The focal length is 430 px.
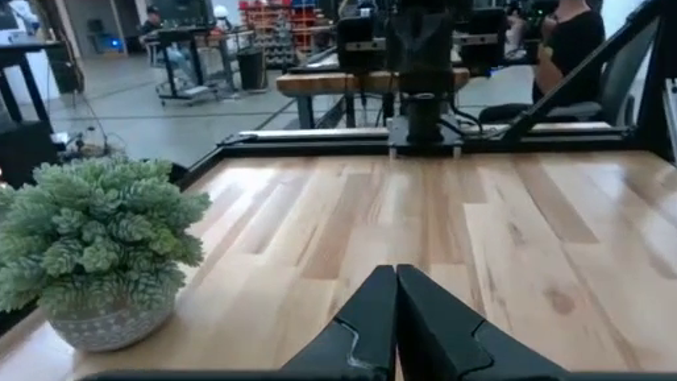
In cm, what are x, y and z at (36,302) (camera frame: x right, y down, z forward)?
(-27.9, 10.4, 40.2)

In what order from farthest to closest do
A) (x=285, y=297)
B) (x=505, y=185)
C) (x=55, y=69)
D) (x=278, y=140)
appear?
(x=55, y=69), (x=278, y=140), (x=505, y=185), (x=285, y=297)

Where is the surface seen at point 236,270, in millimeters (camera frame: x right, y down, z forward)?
(-103, 82, 439)

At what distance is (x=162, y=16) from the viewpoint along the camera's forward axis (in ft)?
16.702

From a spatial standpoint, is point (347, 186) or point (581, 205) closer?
point (581, 205)

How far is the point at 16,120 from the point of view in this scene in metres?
3.596

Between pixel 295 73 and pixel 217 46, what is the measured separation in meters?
3.952

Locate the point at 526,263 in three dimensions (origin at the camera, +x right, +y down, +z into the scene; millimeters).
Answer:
(184, 71, 403)

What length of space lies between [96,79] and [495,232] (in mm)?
6184

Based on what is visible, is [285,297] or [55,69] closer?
[285,297]

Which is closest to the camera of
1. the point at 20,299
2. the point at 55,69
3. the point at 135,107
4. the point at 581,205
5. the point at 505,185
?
the point at 20,299

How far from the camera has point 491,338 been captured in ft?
0.213

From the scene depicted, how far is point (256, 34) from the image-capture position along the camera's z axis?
533.2cm

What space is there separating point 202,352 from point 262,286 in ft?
0.296

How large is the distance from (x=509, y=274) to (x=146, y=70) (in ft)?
20.984

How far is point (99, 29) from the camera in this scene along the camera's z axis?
5.258 metres

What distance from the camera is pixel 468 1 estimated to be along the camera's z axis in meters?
0.499

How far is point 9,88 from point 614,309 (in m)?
4.356

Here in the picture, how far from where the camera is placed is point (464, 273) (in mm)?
396

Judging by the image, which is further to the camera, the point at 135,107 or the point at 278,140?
the point at 135,107

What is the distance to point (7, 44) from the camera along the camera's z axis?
3.672m

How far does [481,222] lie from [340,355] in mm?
461

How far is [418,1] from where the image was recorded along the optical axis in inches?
19.45
